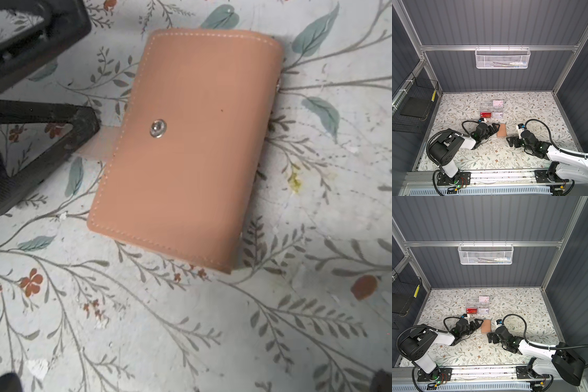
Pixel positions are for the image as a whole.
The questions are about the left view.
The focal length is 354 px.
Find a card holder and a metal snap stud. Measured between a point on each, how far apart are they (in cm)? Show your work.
Card holder: at (187, 146), depth ≈ 16.1 cm
Metal snap stud: at (157, 128), depth ≈ 16.8 cm
Difference in the image plane ≈ 1.7 cm
Depth difference = 16.8 - 16.1 = 0.7 cm
Distance = √(difference in the image plane² + depth difference²) = √(1.7² + 0.7²) = 1.8 cm
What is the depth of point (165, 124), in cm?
16.7
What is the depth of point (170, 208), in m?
0.16
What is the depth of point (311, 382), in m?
0.14
